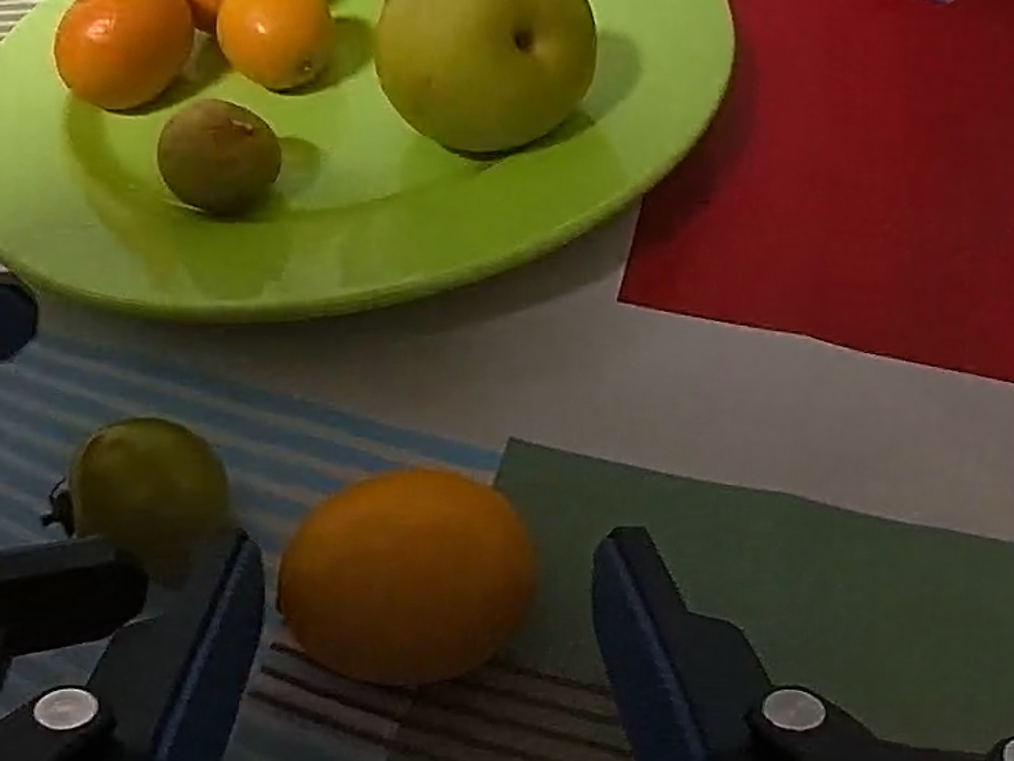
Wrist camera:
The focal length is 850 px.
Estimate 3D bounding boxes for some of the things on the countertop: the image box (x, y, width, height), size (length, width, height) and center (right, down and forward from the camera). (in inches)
yellow-orange oval fruit: [278, 470, 259, 217]; [1.4, 1.1, 1.1]; [-0.5, 1.3, 4.8] in

